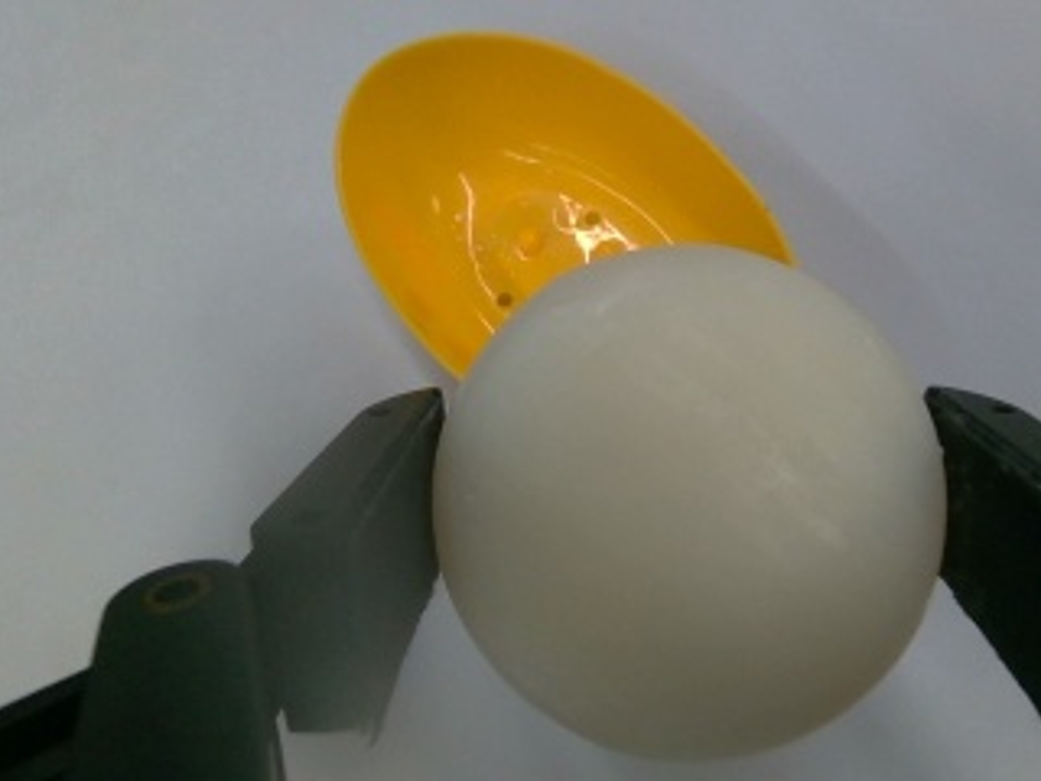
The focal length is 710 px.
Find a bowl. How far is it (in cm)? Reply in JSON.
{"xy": [535, 203], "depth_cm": 18.6}
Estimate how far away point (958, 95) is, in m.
0.208
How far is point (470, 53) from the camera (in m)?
0.163
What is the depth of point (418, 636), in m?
0.197
